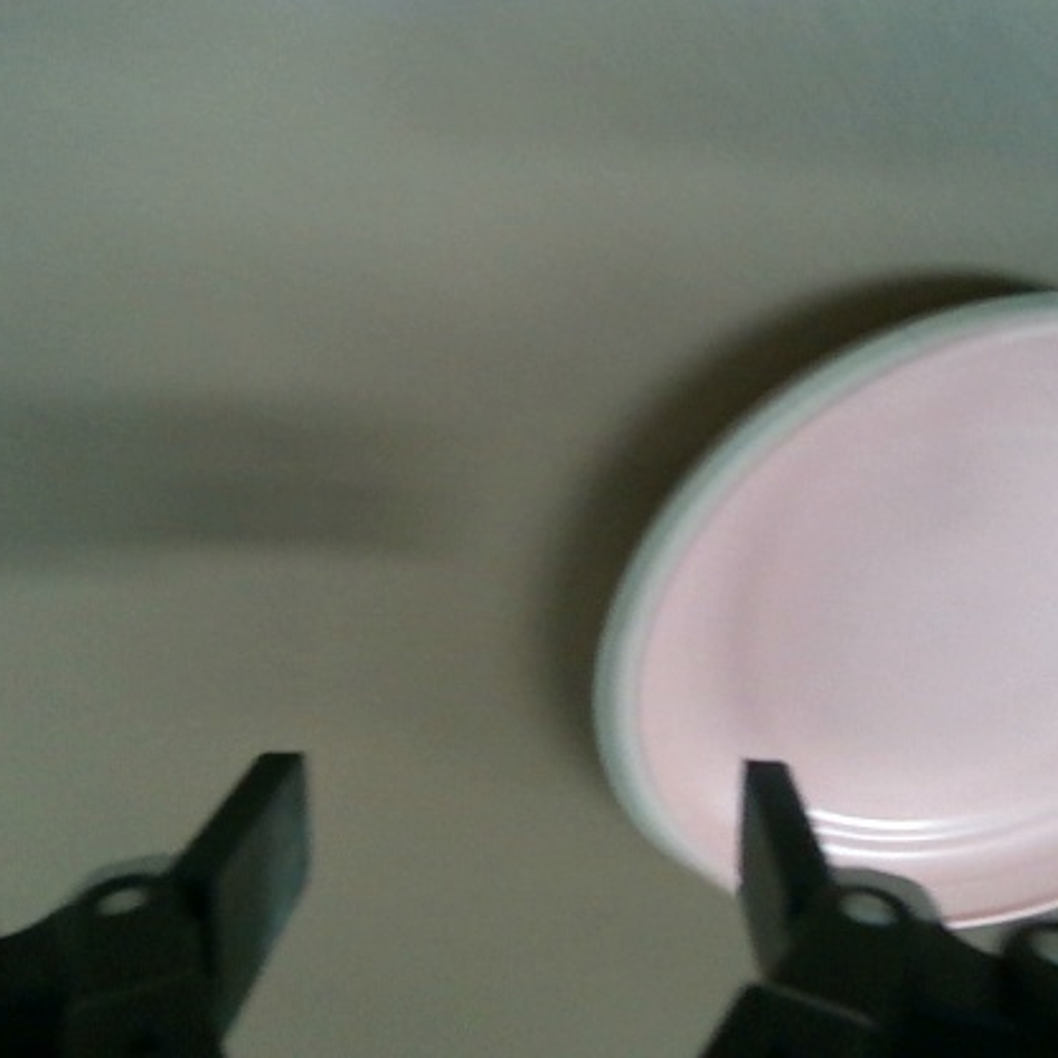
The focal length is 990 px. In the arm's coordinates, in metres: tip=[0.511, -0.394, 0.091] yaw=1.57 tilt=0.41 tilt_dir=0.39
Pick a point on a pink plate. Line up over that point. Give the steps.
Pink plate: pixel (1008, 605)
Spot straight below the gripper: (478, 538)
Offset right in the picture ≈ 0.141 m
Offset up in the picture ≈ -0.028 m
Picture right, in the arm's axes = (cos(yaw), sin(yaw)) = (cos(1.57), sin(1.57)) = (0.001, 1.000)
Picture up, in the arm's axes = (-sin(yaw), cos(yaw)) = (-1.000, 0.001)
Move = offset right * picture right + offset up * picture up = 0.141 * (0.001, 1.000) + (-0.028) * (-1.000, 0.001) = (0.028, 0.141) m
New position = tip + move = (0.511, -0.394) + (0.028, 0.141) = (0.539, -0.253) m
Distance to move = sqrt(0.028^2 + 0.141^2) = 0.144 m
Lined up to begin with (within 0.02 m)? 0.144 >= 0.02, so no
